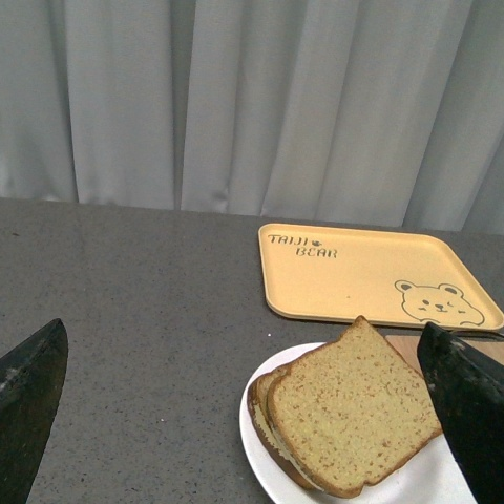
If the end effector should aim straight at the bread seen at (350, 410), what in-plane move is needed, in inches? Answer in JSON. Use signs: + is right and down.
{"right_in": 4.3, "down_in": 8.0}
How far forward along the gripper's axis does the bread seen at (350, 410) sit relative to the gripper's fingertips, in inches? Answer in JSON.
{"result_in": 5.8}
